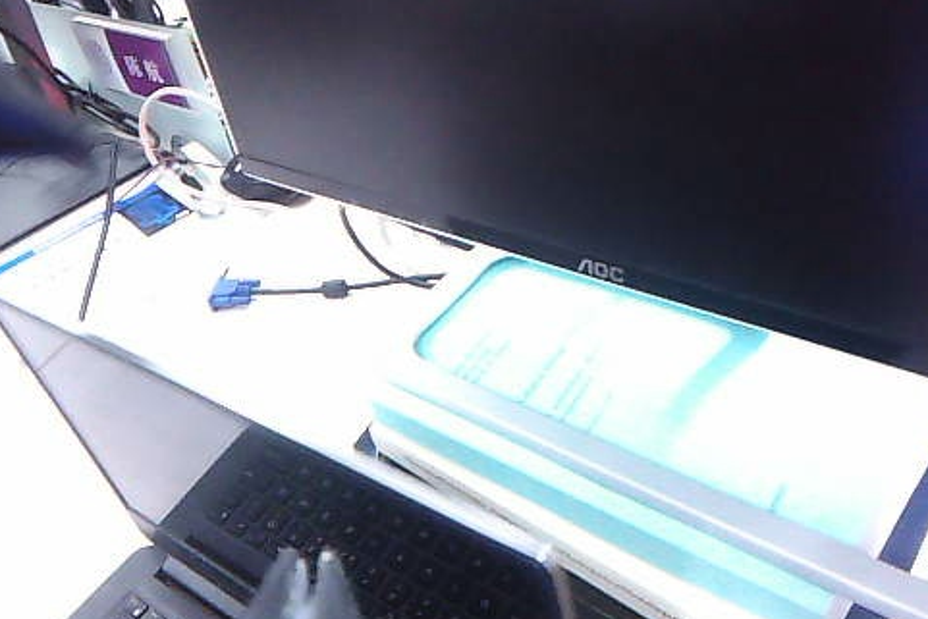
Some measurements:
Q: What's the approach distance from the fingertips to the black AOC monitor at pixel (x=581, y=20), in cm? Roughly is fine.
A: 27 centimetres
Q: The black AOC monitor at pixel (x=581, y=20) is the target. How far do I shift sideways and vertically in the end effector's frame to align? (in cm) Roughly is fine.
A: 7 centimetres to the right; 3 centimetres down
